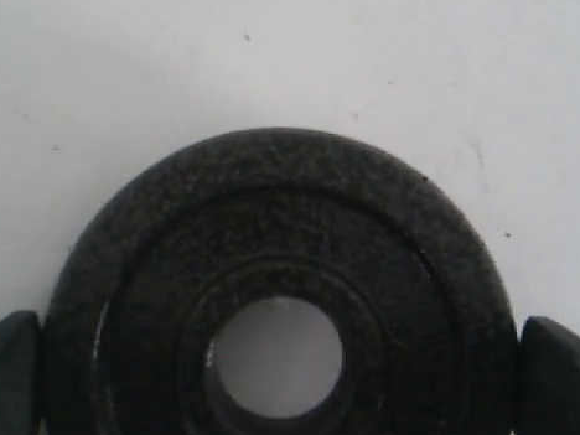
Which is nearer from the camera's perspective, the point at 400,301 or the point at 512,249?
the point at 400,301

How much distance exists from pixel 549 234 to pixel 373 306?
0.052 metres

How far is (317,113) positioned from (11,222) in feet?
0.216

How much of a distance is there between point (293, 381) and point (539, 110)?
0.276ft

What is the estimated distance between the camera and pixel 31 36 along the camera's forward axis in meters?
0.120

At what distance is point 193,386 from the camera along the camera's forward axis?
11.6cm

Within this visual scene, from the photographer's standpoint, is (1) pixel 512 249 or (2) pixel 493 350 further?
(1) pixel 512 249

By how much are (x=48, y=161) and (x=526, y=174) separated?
0.105 metres

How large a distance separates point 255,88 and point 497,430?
83 mm

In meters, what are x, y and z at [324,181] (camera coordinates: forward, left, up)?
(0.119, -0.007, 0.007)

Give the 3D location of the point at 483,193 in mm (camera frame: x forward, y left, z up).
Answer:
(141, -44, 5)

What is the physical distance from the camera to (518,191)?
0.467 ft

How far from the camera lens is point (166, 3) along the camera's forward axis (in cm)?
12.6

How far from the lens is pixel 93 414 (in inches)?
4.45

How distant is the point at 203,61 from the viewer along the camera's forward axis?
0.127 metres

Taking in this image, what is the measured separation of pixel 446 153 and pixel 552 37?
3.9cm

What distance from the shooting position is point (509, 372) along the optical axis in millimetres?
118

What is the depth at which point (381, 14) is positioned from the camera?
0.136 m

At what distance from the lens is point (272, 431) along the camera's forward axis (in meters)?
0.118

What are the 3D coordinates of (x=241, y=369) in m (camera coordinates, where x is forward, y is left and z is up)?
(0.132, 0.011, -0.033)

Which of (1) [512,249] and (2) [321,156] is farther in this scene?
(1) [512,249]
